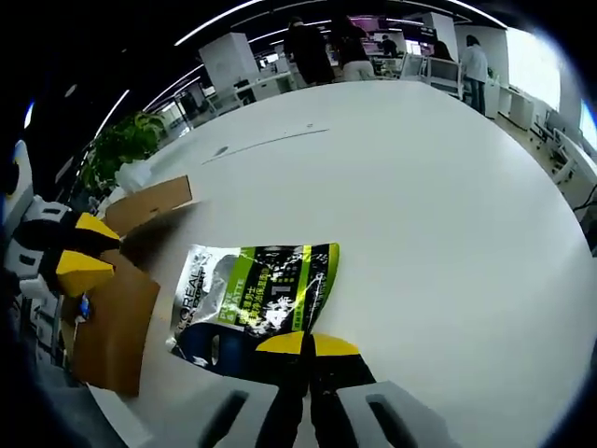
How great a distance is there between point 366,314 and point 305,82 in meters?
2.835

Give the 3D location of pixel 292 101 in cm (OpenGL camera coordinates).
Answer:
(-5.1, 49.2, -56.9)

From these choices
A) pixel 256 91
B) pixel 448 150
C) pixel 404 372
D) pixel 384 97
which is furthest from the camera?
pixel 256 91

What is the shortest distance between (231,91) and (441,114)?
316.8cm

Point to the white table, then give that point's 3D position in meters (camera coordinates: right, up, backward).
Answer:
(438, 187), at (0.145, 0.059, -0.177)

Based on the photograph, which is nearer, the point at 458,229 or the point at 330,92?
the point at 458,229

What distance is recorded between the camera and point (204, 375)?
11.9 cm

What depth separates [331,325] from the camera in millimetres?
128

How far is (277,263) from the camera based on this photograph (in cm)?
16.4

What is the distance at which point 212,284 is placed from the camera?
169 mm

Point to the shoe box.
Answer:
[117, 322]

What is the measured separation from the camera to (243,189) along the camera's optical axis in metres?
0.261

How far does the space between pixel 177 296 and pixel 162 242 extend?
12.8cm

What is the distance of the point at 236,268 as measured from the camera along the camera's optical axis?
6.80 inches

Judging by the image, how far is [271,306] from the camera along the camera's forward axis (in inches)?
5.67

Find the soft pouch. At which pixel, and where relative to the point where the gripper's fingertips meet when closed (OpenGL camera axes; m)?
[256,301], offset (-0.051, 0.007, -0.021)

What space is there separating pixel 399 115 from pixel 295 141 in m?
0.227

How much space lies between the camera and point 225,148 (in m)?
0.404

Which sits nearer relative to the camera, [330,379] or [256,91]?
[330,379]

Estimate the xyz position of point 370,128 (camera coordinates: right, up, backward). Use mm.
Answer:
(111, 196, -291)
